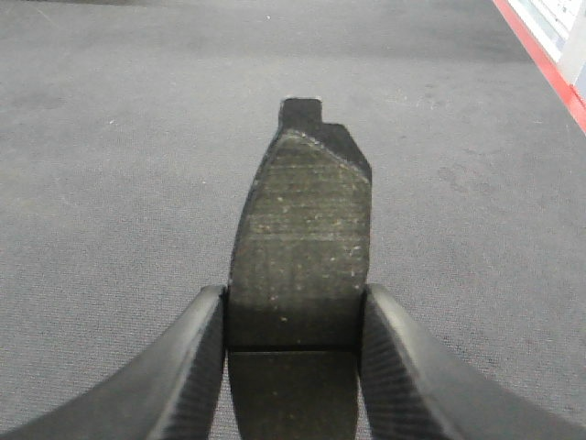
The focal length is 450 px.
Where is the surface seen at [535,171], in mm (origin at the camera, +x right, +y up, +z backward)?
(270, 37, -505)

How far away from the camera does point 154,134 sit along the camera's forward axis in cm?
55.5

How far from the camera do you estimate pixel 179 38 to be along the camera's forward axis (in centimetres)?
77.2

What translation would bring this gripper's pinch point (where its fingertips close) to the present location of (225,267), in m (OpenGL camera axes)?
(-0.059, -0.025, -0.278)

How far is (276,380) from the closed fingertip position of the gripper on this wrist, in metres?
0.018

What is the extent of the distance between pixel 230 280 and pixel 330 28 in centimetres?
78.1

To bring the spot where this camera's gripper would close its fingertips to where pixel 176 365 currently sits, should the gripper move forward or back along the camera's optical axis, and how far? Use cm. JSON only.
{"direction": "back", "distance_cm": 4.0}

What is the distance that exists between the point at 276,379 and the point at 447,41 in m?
0.783

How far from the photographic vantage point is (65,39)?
75.7 centimetres

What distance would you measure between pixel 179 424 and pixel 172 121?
0.552 meters

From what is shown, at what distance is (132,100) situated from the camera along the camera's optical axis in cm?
61.4

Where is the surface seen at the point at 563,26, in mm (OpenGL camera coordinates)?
(445, 294, -744)

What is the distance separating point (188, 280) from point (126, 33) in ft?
1.870

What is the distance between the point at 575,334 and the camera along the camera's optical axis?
339 mm

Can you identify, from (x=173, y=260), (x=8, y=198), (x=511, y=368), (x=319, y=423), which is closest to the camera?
(x=319, y=423)

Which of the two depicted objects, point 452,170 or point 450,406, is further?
point 452,170

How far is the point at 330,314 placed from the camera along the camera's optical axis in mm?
98

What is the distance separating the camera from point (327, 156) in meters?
0.111

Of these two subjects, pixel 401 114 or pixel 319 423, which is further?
pixel 401 114

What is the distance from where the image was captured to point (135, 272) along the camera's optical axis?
1.291 ft

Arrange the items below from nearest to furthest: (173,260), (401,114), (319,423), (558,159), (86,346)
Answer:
(319,423), (86,346), (173,260), (558,159), (401,114)

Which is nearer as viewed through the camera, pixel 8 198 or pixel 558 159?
pixel 8 198

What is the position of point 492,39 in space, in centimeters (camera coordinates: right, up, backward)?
(34.4, 28.5, -78.3)

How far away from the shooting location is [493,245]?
0.424 meters

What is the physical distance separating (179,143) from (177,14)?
429mm

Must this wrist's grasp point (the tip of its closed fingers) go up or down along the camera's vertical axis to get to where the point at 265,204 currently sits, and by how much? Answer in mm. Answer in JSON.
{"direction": "up", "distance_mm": 30}

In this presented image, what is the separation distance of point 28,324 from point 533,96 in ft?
2.162
